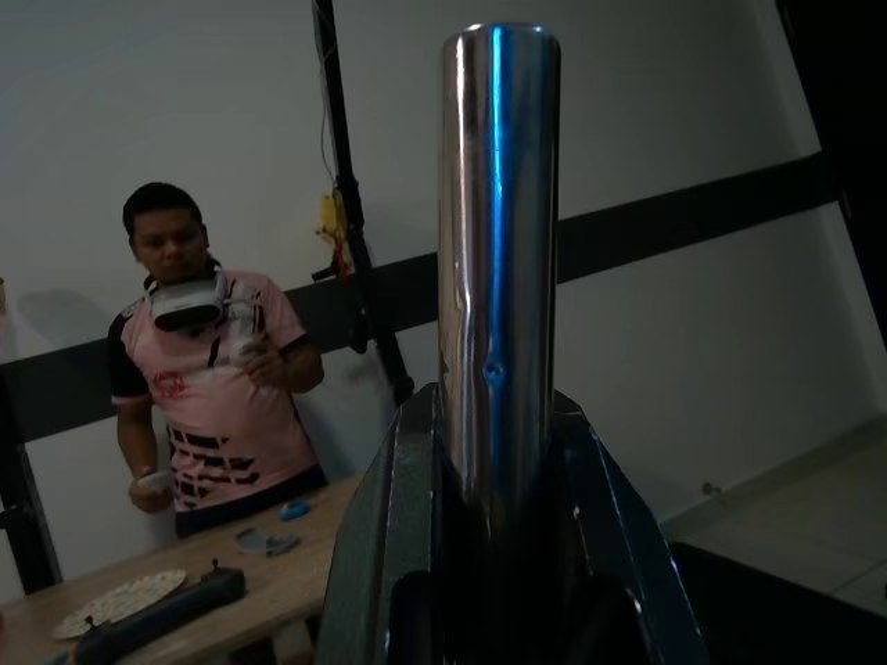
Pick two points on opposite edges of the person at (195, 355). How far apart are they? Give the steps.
Real span ≈ 43.0 cm
Opposite edges: (110, 368), (308, 339)
Apparent span = √((308 - 110)² + (368 - 339)²) = 200 px
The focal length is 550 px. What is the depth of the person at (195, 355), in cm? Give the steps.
Depth = focal length · real span / apparent span = 550 · 43.0 / 200 = 118.2 cm
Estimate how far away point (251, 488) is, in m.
1.155
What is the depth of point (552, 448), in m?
0.078
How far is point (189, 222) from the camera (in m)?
1.145
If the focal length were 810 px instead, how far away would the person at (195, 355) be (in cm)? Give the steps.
Depth = focal length · real span / apparent span = 810 · 43.0 / 200 = 174.2 cm
